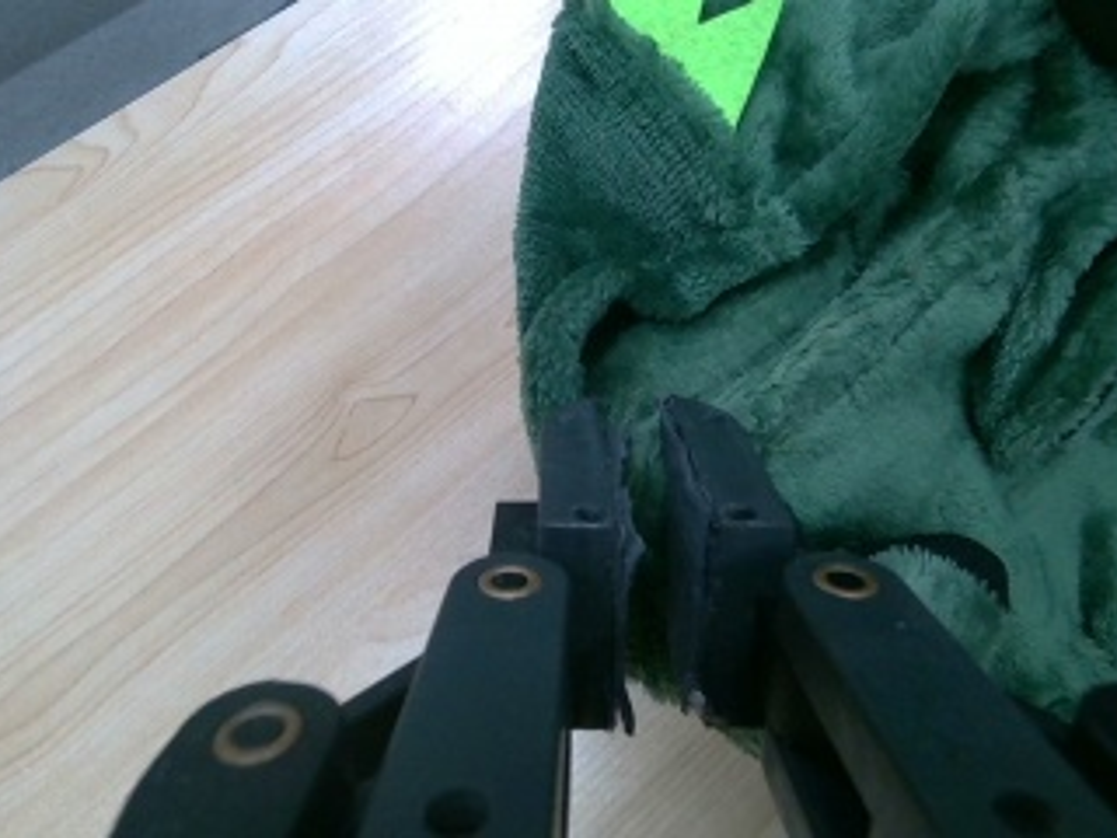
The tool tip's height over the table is 10.3 centimetres.
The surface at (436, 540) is 0.0 centimetres above the table.
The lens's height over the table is 20.9 centimetres.
